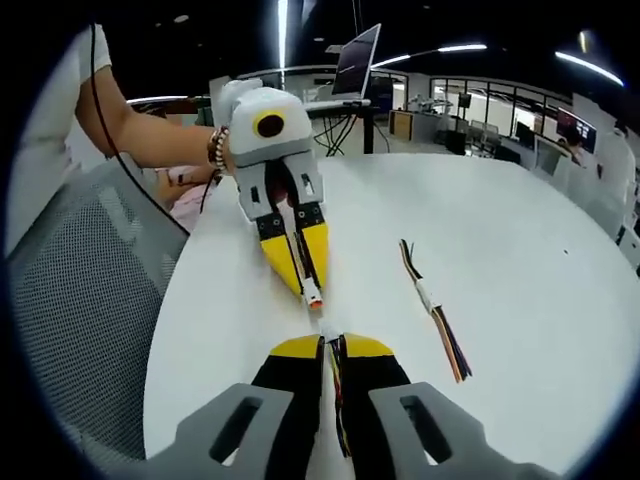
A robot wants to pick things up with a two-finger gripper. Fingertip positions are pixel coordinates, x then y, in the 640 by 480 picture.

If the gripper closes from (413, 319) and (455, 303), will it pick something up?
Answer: Yes

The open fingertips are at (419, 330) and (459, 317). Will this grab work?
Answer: Yes

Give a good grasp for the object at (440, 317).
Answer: [[416, 309], [446, 300]]

